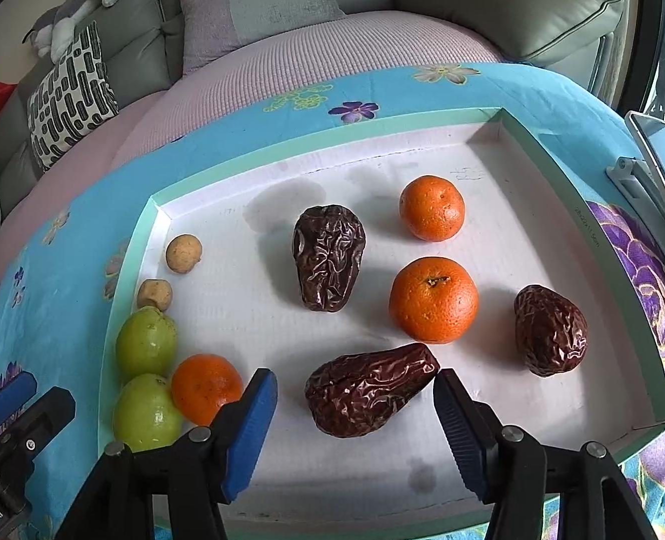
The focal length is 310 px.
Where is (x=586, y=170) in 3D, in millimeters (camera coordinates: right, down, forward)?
(195, -84, 169)

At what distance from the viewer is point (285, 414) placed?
13.4 cm

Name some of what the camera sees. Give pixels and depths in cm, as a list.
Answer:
- date [369,389]: 10.4 cm

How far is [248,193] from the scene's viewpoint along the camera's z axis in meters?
0.227

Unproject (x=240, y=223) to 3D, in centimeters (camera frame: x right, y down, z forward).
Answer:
(-6.6, -3.4, 21.1)

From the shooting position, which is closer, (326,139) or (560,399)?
(560,399)

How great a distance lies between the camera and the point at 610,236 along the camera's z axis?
0.434 feet

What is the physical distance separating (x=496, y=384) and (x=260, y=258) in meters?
0.151

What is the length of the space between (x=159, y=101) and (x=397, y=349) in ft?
2.351

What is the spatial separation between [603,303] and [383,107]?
0.244 m

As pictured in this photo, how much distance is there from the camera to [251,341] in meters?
0.159

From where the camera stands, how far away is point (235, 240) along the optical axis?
20.3 centimetres

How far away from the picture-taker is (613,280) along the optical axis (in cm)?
10.7

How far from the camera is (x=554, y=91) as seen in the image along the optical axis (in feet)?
0.775

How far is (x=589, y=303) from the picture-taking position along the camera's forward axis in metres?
0.121

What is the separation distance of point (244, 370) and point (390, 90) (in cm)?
29.1

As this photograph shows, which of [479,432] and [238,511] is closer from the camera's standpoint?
[479,432]

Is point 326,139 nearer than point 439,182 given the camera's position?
No
